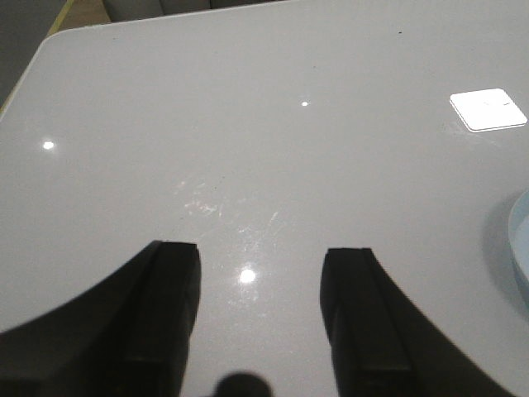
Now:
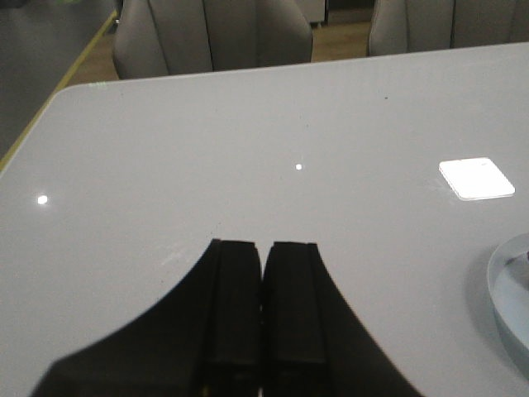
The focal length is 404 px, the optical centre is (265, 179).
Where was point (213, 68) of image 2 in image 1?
[211, 5]
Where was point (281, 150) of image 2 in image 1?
[287, 95]
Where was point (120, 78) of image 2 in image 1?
[111, 20]
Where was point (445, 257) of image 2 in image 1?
[462, 208]
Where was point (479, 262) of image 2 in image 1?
[499, 212]
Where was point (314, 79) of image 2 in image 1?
[321, 14]
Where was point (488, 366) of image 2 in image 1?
[505, 321]
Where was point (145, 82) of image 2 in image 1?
[138, 23]
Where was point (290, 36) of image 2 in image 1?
out of view
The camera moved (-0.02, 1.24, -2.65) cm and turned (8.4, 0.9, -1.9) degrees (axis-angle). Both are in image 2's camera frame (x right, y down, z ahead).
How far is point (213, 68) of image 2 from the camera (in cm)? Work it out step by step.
Match in image 1: (211, 5)
Lens distortion: small
Corrected for the turn = (211, 5) rotated by (-8.4, -0.9, 1.9) degrees = (212, 70)
Disparity in y = 70 - 68 = 2 px, too small to triangulate
Estimated depth: about 111.3 cm
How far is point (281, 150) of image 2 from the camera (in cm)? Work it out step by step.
Match in image 1: (287, 95)
Lens distortion: small
Corrected for the turn = (287, 95) rotated by (-8.4, -0.9, 1.9) degrees = (282, 156)
Disparity in y = 156 - 150 = 6 px, too small to triangulate
Estimated depth: about 61.5 cm
